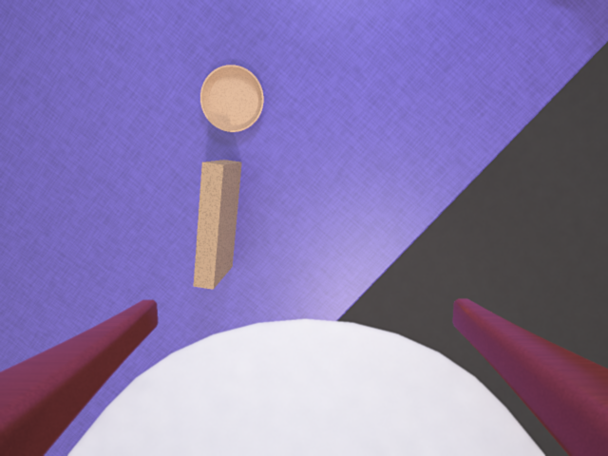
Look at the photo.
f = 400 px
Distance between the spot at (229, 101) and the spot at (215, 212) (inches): 5.8
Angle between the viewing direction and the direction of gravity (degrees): 12
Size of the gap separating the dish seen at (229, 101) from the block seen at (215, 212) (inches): 1.4
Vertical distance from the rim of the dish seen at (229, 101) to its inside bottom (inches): 0.4
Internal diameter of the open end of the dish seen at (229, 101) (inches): 2.8
